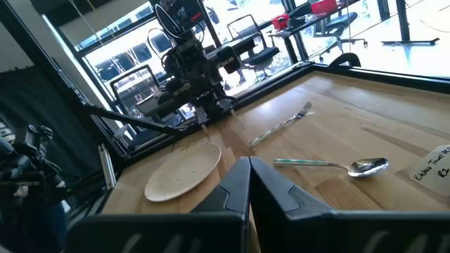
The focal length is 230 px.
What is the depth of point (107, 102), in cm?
346.2
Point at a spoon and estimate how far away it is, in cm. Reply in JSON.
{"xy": [364, 167], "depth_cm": 31.0}
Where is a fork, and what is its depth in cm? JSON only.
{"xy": [306, 107], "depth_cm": 55.3}
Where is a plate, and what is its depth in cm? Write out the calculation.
Location: (190, 165)
Edge pixels: (145, 196), (219, 147)
Apparent size = sqrt((219 - 145)^2 + (196 - 147)^2) = 89 px
True size: about 20.5 cm
Distance from the camera = focal length * true size / apparent size = 230 * 20.5 / 89 = 53.0 cm
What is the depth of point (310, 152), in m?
0.403
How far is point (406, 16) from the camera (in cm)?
272.2
